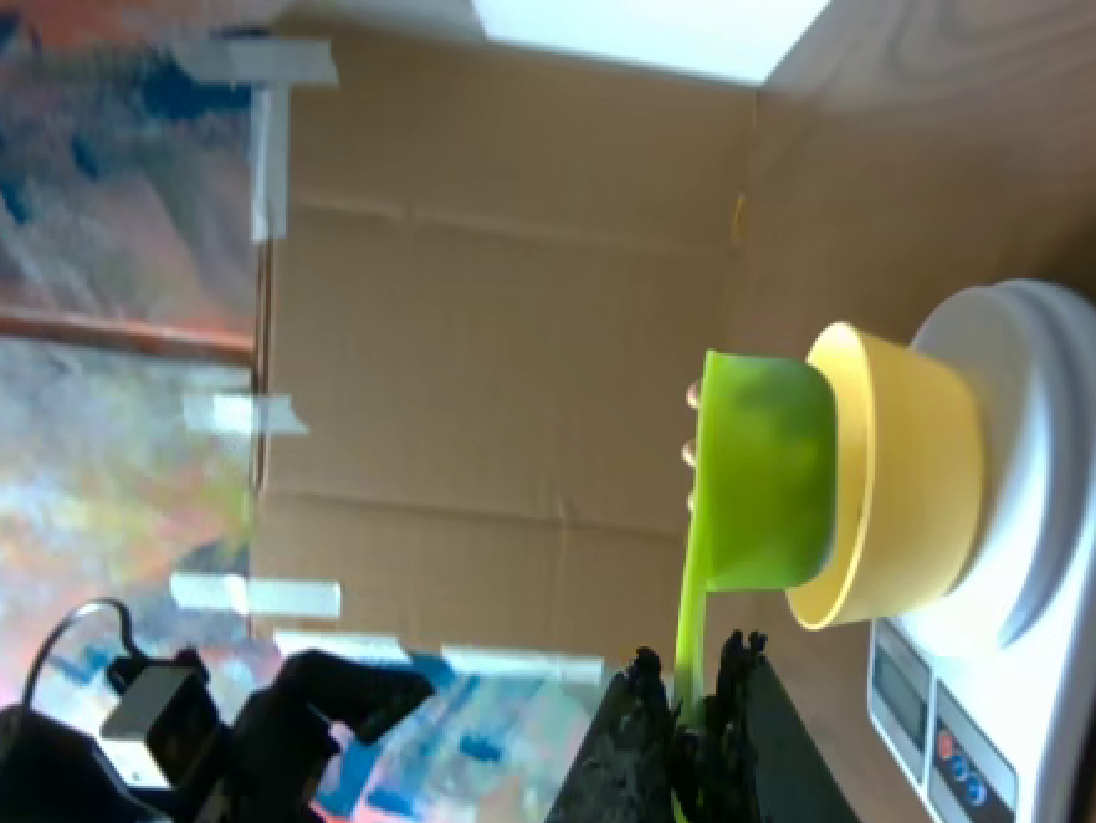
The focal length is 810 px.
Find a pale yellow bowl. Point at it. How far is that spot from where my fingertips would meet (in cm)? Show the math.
Where the fingertips would meet: at (669, 739), depth ~ 9.5 cm
Pale yellow bowl: at (908, 510), depth ~ 26.3 cm
Forward = object depth - fingertip depth = 26.3 - 9.5 = 16.8 cm
Right of the fingertips ~ 7.8 cm
Down from the fingertips ~ -1.3 cm
Total distance = sqrt(forward**2 + right**2 + down**2) = sqrt(16.8**2 + 7.8**2 + (-1.3)**2) = 18.6 cm
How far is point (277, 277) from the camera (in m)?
1.026
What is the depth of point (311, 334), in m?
1.043
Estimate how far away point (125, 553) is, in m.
1.083
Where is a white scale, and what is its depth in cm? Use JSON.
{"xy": [985, 670], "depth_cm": 29.2}
